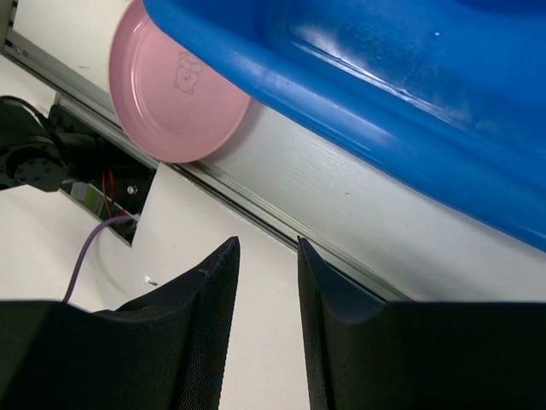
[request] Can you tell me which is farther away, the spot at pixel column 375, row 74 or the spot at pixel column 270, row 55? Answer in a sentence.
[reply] Of the spot at pixel column 375, row 74 and the spot at pixel column 270, row 55, the one with the larger depth is the spot at pixel column 375, row 74.
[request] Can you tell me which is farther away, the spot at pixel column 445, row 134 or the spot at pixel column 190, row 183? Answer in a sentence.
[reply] Of the spot at pixel column 445, row 134 and the spot at pixel column 190, row 183, the one with the larger depth is the spot at pixel column 190, row 183.
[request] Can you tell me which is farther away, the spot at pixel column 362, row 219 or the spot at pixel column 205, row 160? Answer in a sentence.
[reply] Of the spot at pixel column 362, row 219 and the spot at pixel column 205, row 160, the one with the larger depth is the spot at pixel column 205, row 160.
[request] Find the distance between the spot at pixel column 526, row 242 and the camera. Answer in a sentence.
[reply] The distance between the lens and the spot at pixel column 526, row 242 is 0.168 m.
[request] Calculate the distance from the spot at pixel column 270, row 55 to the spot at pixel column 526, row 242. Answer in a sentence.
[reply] The straight-line distance between the spot at pixel column 270, row 55 and the spot at pixel column 526, row 242 is 0.176 m.
